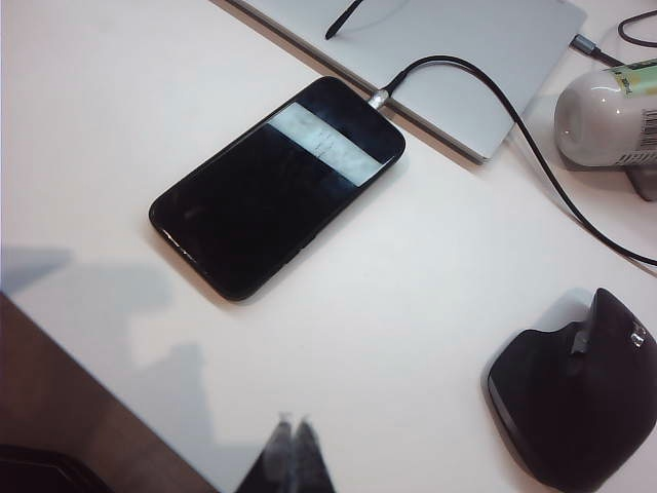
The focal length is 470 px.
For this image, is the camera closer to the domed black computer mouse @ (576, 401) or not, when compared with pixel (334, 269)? yep
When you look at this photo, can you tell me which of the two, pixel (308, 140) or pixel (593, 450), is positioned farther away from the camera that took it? pixel (308, 140)
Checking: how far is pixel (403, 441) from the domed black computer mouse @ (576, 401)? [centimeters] 9.1
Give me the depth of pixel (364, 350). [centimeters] 27.4
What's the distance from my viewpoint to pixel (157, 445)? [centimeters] 25.7
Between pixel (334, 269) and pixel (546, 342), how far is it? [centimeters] 13.3
